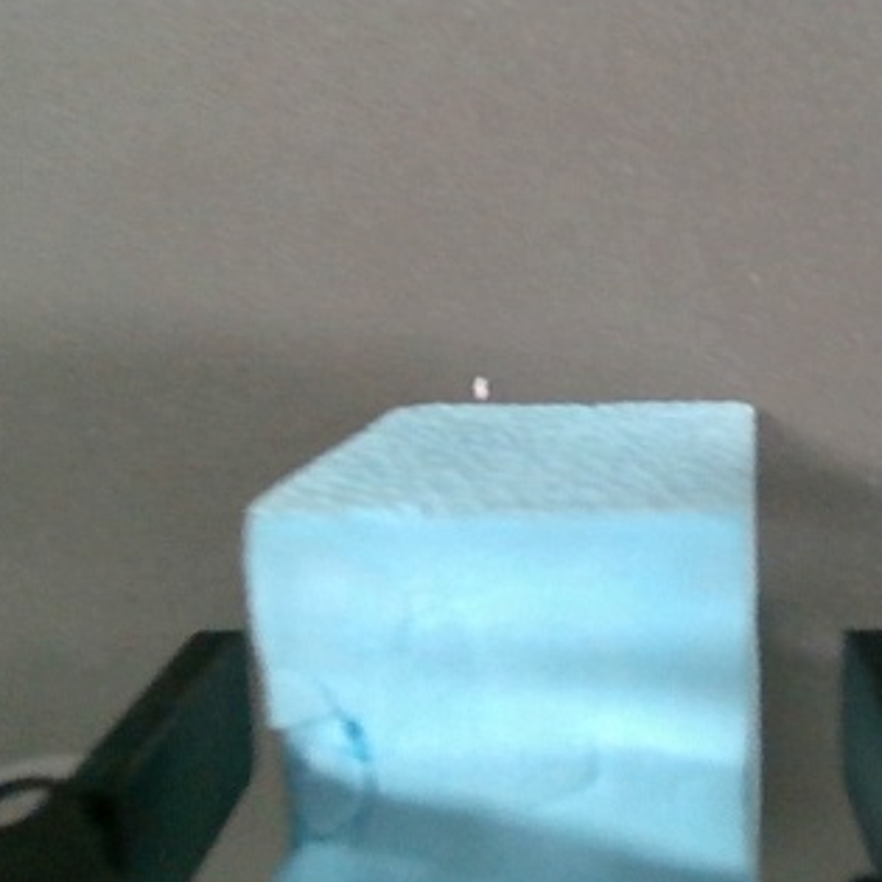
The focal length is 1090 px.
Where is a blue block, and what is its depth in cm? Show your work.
Position in the image: (505, 595)
Endpoints: (264, 681), (757, 681)
Apparent size = 757 − 264 = 493 px
Actual size ≈ 5.6 cm
Distance from the camera = focal length × actual size ÷ apparent size = 1090 × 5.6 ÷ 493 = 12.4 cm
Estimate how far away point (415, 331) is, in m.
0.183
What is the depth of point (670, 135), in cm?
17.4
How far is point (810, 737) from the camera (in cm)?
18.1
